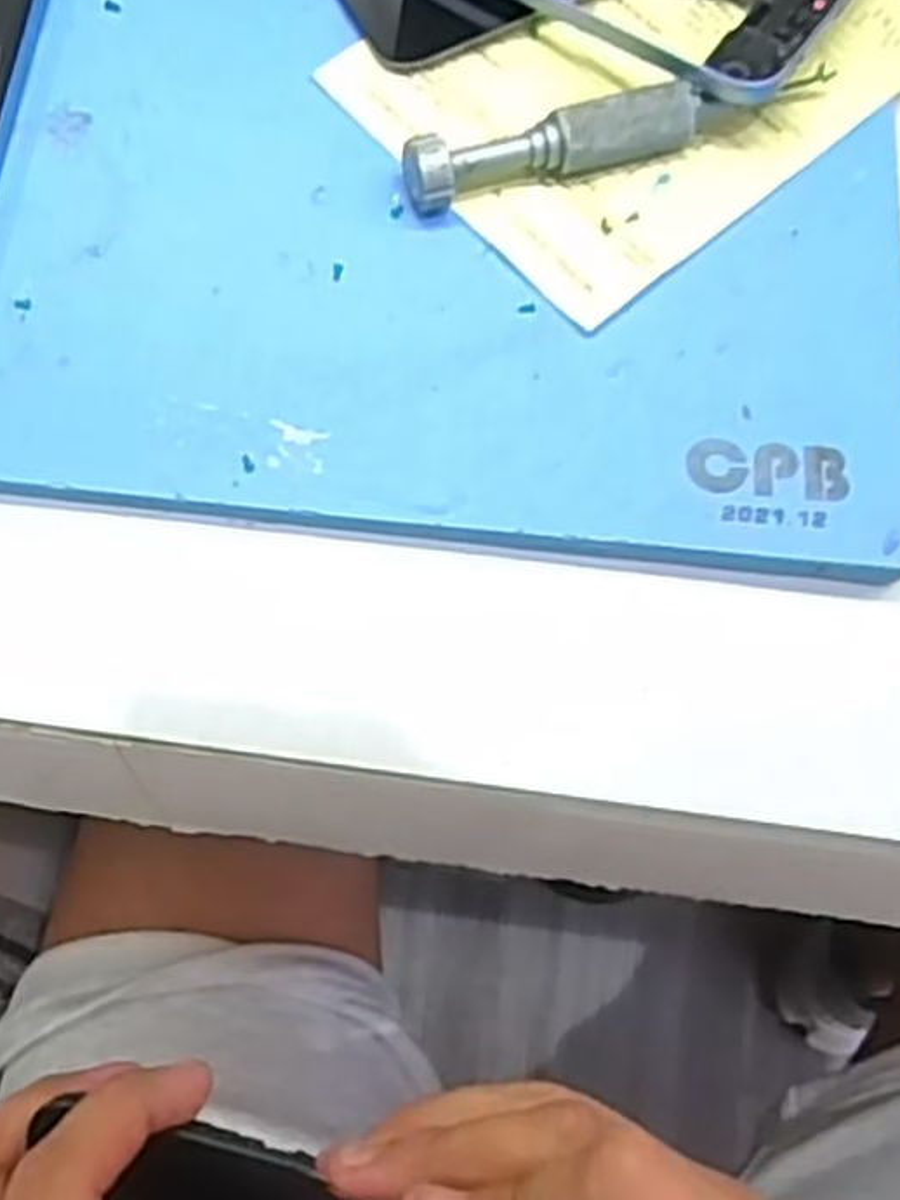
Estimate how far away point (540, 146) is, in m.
0.303
